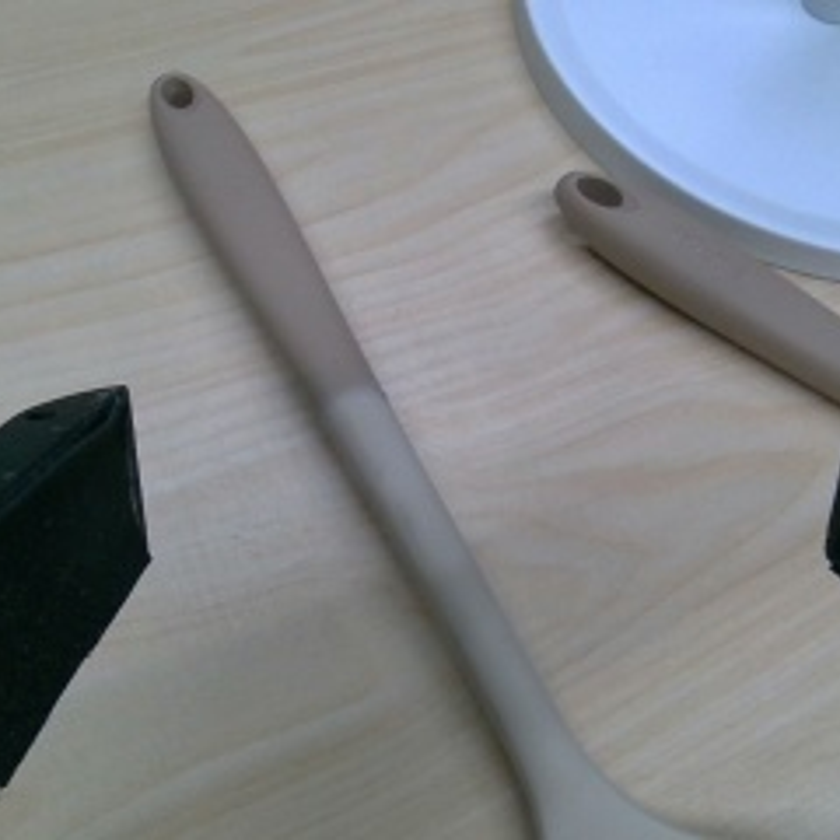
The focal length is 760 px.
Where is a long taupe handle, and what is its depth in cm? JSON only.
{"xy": [673, 253], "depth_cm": 20.1}
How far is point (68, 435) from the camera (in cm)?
8.2
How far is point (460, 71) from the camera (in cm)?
24.1
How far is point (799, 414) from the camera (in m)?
0.201
